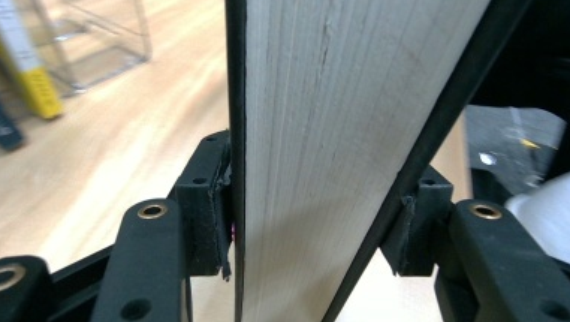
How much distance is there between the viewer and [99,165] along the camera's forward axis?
0.222 meters

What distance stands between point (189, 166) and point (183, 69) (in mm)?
260

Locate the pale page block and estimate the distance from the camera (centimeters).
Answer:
(320, 137), 6.7 centimeters

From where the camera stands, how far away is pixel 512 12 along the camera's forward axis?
0.165ft

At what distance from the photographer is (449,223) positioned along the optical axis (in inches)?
2.94

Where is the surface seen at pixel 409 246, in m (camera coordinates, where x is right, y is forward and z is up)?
(0.031, 0.081, -0.021)

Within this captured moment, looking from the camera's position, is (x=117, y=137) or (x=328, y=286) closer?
(x=328, y=286)

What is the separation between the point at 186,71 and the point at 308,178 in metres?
0.278

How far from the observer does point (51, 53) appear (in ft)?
0.812

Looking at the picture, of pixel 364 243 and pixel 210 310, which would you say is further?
pixel 210 310

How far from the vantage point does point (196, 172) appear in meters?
0.083

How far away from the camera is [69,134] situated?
0.789 ft

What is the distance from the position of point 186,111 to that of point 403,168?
9.12 inches

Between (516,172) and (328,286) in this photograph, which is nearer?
(328,286)

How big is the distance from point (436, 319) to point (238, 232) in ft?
0.458

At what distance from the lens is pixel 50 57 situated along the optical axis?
0.826ft

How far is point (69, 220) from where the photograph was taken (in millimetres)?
189

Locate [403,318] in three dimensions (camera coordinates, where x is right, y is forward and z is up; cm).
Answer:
(6.2, 16.9, -8.2)
